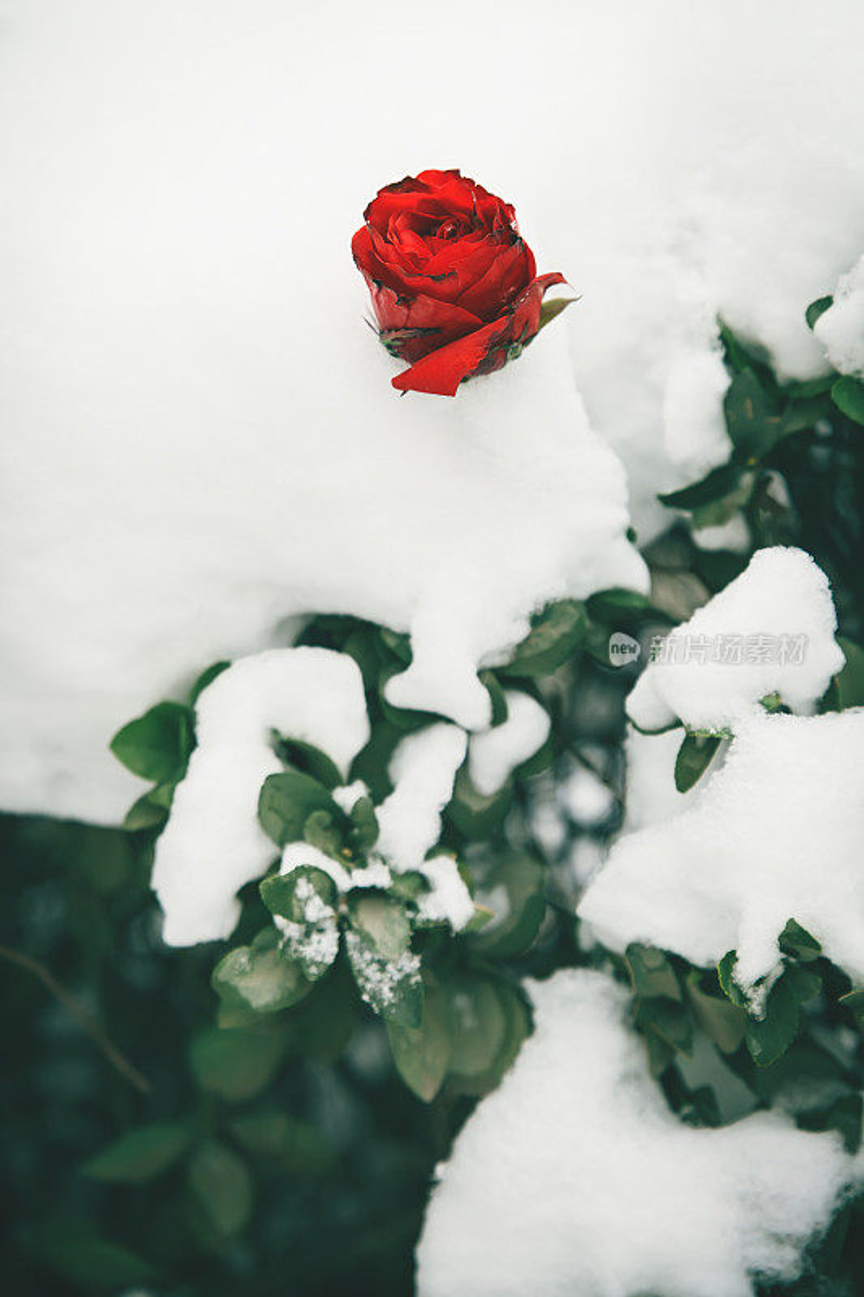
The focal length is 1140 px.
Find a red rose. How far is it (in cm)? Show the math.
Pixel: (448, 279)
Edge pixels: (420, 172), (477, 373)
Size in pixels = sqrt((477 - 420)^2 + (373 - 172)^2) = 209 px
Physical size: about 5.5 cm
Depth = focal length * physical size / size in pixels = 1140 * 5.5 / 209 = 30.0 cm
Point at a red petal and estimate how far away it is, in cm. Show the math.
Pixel: (479, 346)
Edge pixels: (401, 391), (566, 281)
Size in pixels = sqrt((566 - 401)^2 + (391 - 281)^2) = 198 px
Physical size: about 5.3 cm
Depth = focal length * physical size / size in pixels = 1140 * 5.3 / 198 = 30.5 cm
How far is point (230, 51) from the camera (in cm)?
36.1
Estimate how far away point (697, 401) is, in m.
0.353
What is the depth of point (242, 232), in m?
0.341
